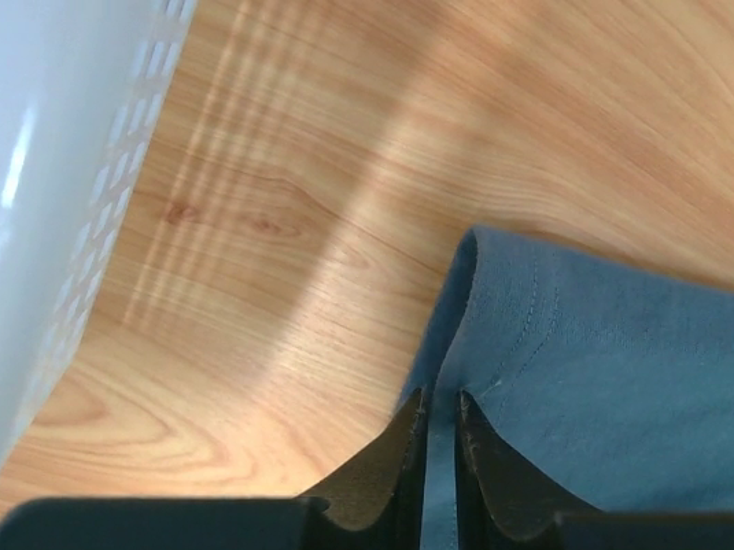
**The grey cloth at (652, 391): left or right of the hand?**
right

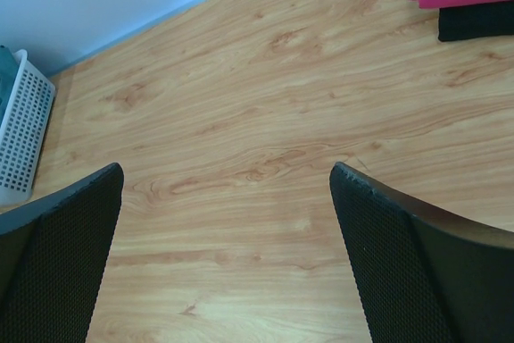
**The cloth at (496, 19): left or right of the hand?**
right

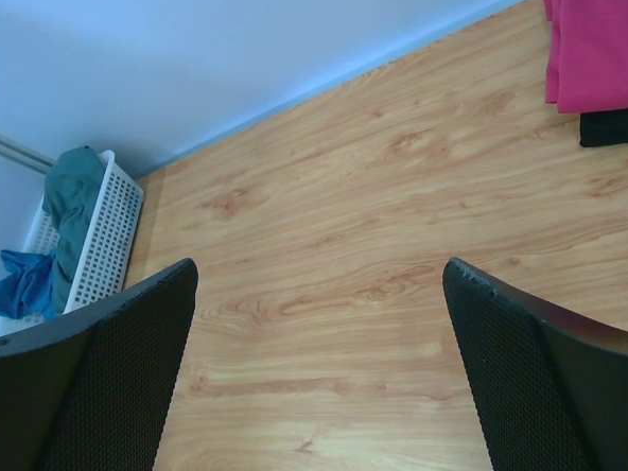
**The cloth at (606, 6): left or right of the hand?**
right

